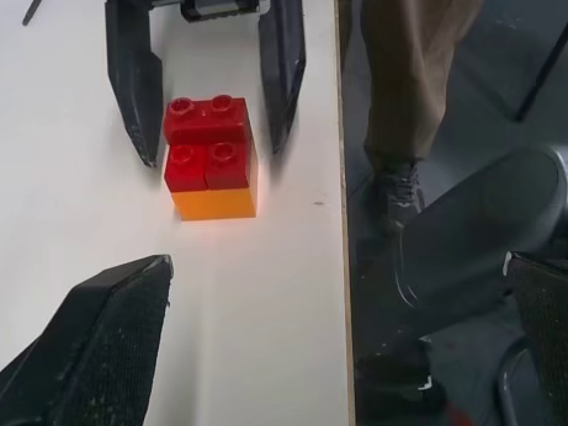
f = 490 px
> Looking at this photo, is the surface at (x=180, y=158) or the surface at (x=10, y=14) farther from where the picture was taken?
the surface at (x=10, y=14)
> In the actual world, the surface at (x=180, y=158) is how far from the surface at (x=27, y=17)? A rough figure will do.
7 inches
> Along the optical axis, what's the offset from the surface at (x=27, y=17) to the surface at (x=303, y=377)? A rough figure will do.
-5 inches
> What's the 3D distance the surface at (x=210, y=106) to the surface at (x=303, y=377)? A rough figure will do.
4 inches
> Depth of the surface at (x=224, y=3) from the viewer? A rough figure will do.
8 inches
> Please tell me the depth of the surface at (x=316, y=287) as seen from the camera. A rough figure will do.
7 inches
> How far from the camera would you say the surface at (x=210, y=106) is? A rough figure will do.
7 inches
